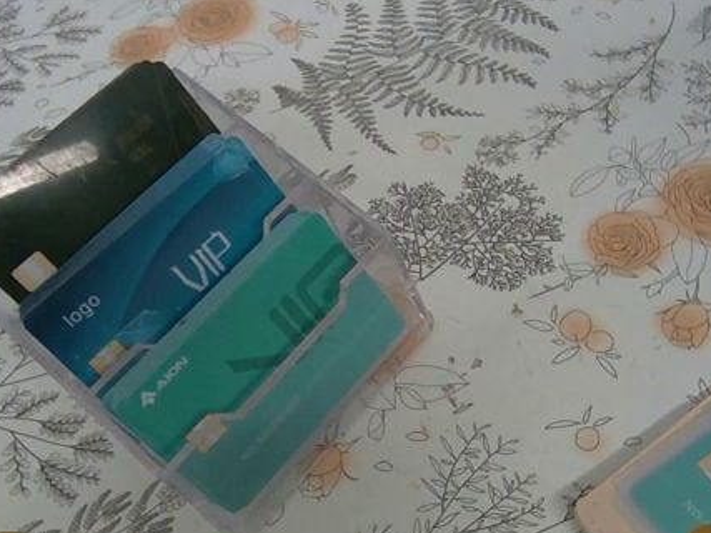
Query: How much jaw opening does the teal credit card at <207, 367> require (centimeters)? Write numbers in words.
Result: Three centimetres.
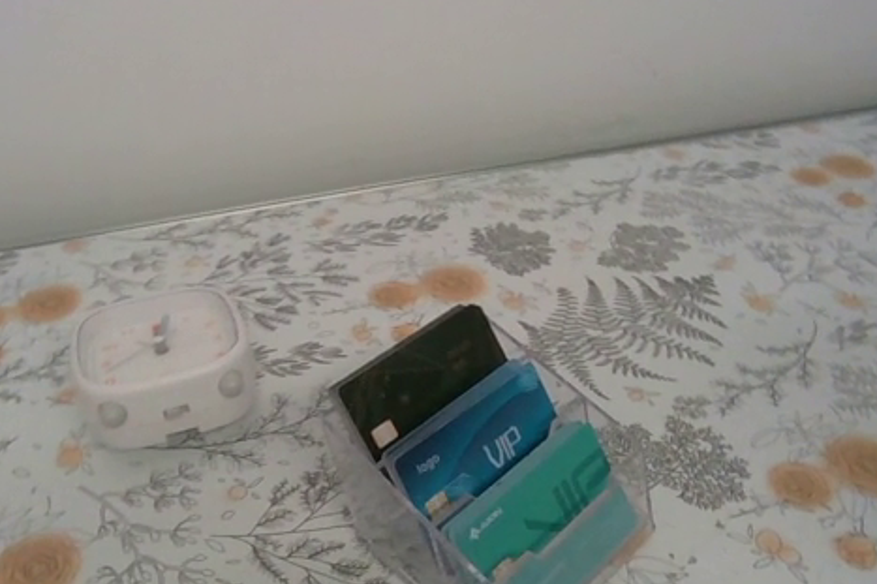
Query: How much jaw opening does the white clock require (centimeters)? Write numbers in words.
Result: Eight centimetres.
